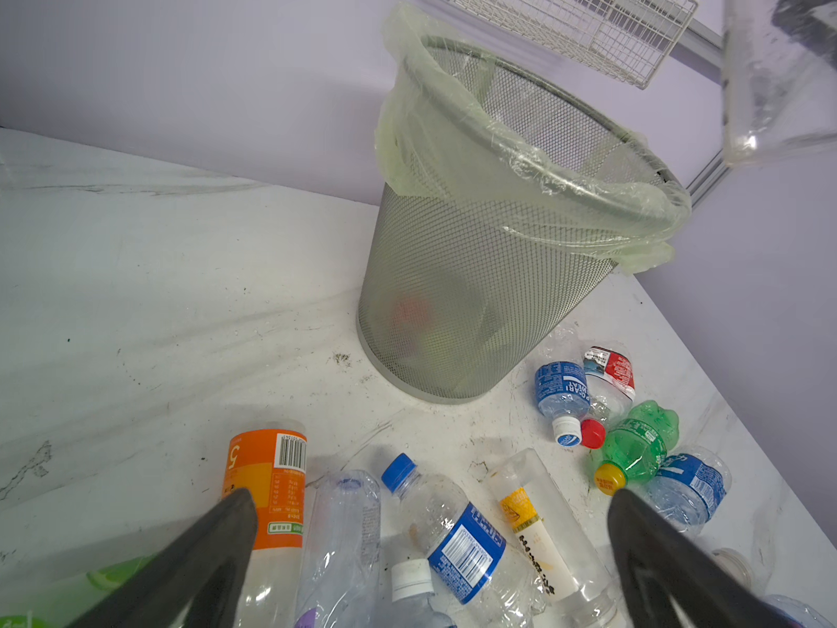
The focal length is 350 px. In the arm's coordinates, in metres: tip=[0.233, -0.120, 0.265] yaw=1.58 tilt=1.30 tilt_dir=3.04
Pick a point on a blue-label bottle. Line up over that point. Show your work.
Blue-label bottle: at (459, 538)
Spot straight below the gripper: below the picture
Error right in the picture ≈ 0.095 m
Error up in the picture ≈ 0.052 m
Picture right, in the arm's axes = (cos(yaw), sin(yaw)) = (cos(1.58), sin(1.58)) = (-0.009, 1.000)
Picture up, in the arm's axes = (-sin(yaw), cos(yaw)) = (-1.000, -0.009)
Move = error right × picture right + error up × picture up = 0.095 × (-0.009, 1.000) + 0.052 × (-1.000, -0.009) = (-0.053, 0.095) m
New position = tip + move = (0.233, -0.120) + (-0.053, 0.095) = (0.180, -0.025) m
Distance to move = √((-0.053)² + 0.095²) = 0.109 m
Lined up before moving (within 0.02 m)? 0.109 ≥ 0.02, so no
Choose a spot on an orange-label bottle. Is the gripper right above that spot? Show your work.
Orange-label bottle: at (268, 490)
Spot straight below the gripper: below the picture
Error right in the picture ≈ -0.053 m
Error up in the picture ≈ 0.065 m
Picture right, in the arm's axes = (cos(yaw), sin(yaw)) = (cos(1.58), sin(1.58)) = (-0.009, 1.000)
Picture up, in the arm's axes = (-sin(yaw), cos(yaw)) = (-1.000, -0.009)
Move = error right × picture right + error up × picture up = -0.053 × (-0.009, 1.000) + 0.065 × (-1.000, -0.009) = (-0.065, -0.054) m
New position = tip + move = (0.233, -0.120) + (-0.065, -0.054) = (0.168, -0.174) m
Distance to move = √((-0.065)² + (-0.054)²) = 0.085 m
Lined up (within 0.02 m)? 0.085 ≥ 0.02, so no
